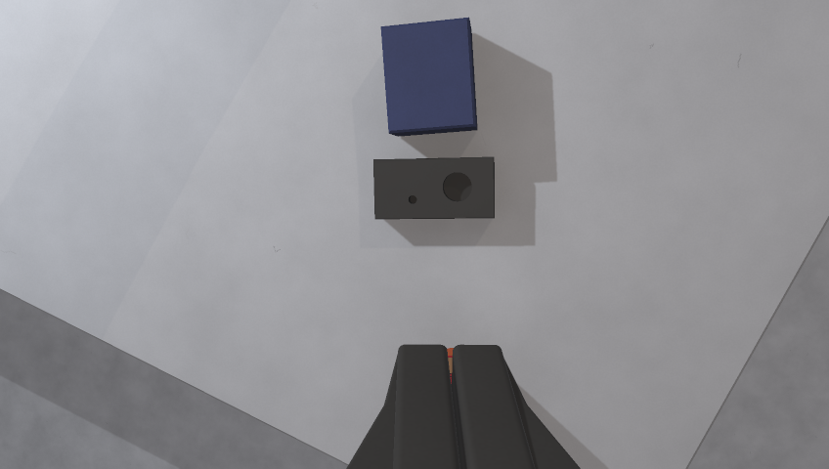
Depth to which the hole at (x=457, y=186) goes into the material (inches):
0.3
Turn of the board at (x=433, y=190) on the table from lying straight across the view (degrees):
1
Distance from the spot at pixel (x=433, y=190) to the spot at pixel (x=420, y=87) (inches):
2.1
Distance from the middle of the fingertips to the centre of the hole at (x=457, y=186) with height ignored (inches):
1.4
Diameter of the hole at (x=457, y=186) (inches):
0.6
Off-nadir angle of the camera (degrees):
10
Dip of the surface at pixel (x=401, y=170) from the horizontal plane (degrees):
0
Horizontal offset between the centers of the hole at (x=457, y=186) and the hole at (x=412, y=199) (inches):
1.0
